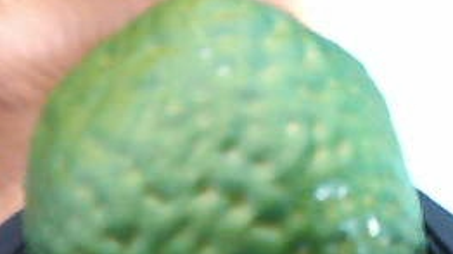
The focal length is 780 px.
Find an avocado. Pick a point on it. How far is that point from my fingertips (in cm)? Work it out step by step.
Where the fingertips would meet: pixel (238, 210), depth: about 12.3 cm
Avocado: pixel (229, 228), depth: about 8.6 cm
Ahead = object depth - fingertip depth = 8.6 - 12.3 = -3.7 cm
Right of the fingertips: about -0.1 cm
Down from the fingertips: about -0.7 cm
Distance = sqrt(ahead^2 + right^2 + down^2) = sqrt((-3.7)^2 + (-0.1)^2 + (-0.7)^2) = 3.8 cm
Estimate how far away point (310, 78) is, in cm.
9.7
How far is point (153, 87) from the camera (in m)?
0.094
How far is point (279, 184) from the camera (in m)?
0.088
